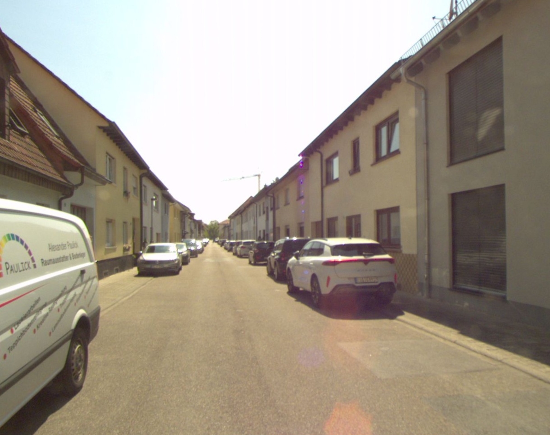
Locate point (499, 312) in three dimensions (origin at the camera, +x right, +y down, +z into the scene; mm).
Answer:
(4377, 1828, 7528)

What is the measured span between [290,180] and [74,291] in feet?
76.4

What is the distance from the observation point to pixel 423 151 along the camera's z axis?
10381mm

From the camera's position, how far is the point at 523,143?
7.00m

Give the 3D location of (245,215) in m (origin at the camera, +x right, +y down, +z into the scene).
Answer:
(-4.48, -0.25, 69.74)

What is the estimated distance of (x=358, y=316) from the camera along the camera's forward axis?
345 inches

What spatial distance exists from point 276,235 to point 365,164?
21.2m

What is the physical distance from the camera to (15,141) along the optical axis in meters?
11.2

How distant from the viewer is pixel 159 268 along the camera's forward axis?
18.5 meters

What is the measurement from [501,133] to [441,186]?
211cm

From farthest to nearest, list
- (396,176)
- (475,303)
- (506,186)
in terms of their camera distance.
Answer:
1. (396,176)
2. (475,303)
3. (506,186)

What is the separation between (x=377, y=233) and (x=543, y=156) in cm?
743

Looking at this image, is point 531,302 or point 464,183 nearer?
point 531,302

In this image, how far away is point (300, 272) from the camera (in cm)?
1069

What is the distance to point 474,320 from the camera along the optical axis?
7.80 metres

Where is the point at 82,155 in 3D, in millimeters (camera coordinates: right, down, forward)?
(-7204, -2325, 16362)

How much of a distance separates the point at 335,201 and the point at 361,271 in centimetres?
988

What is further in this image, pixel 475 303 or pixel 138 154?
pixel 138 154

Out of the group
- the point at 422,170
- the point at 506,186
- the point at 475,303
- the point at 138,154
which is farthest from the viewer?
the point at 138,154

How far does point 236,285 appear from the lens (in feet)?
48.0

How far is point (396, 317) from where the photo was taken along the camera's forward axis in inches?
332

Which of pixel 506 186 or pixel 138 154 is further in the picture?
pixel 138 154

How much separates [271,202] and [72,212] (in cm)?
2498
